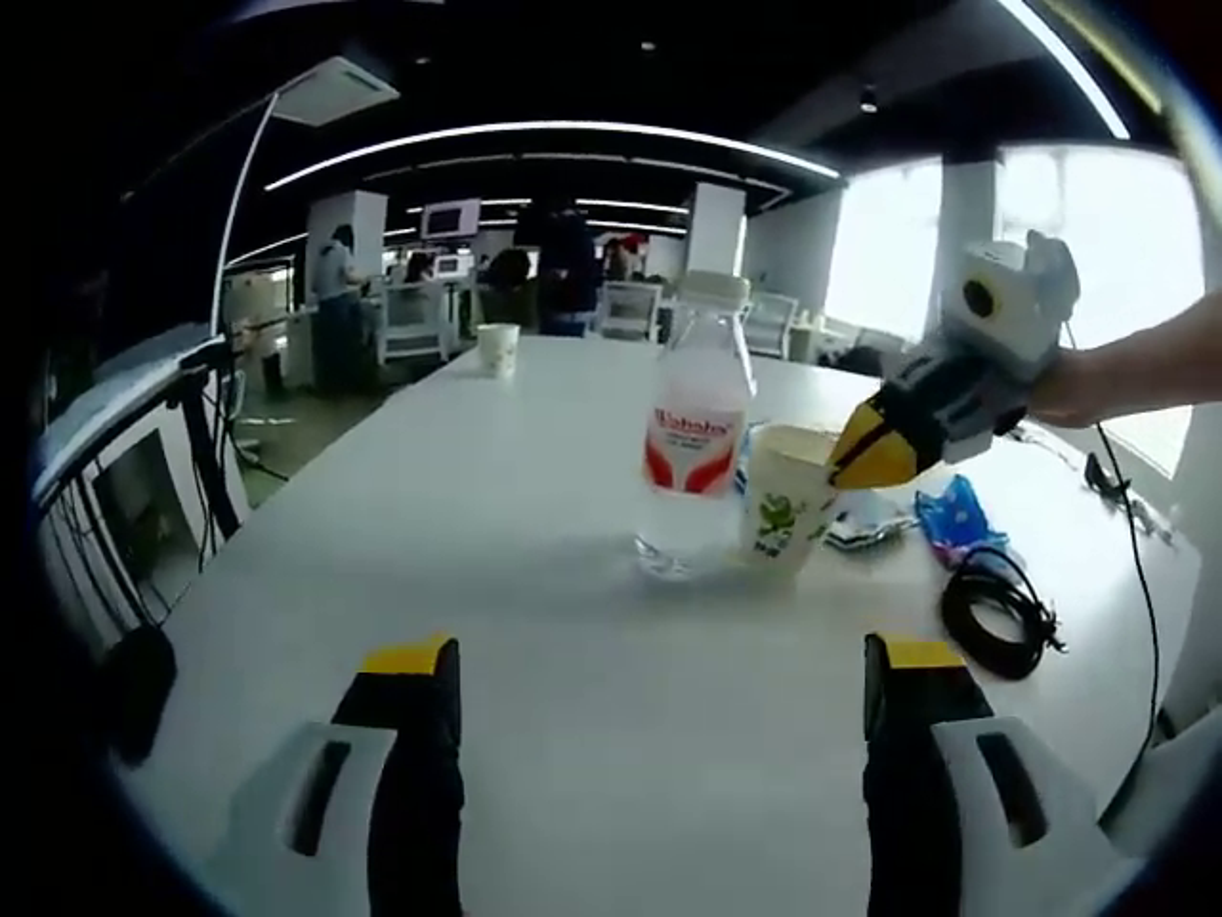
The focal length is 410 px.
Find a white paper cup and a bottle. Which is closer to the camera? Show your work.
White paper cup: at (791, 497), depth ~ 22.0 cm
Bottle: at (707, 383), depth ~ 19.1 cm
Depths: 19.1 < 22.0
Closer: bottle
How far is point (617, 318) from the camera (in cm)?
302.1
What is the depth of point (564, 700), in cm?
16.0
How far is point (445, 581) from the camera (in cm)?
21.5
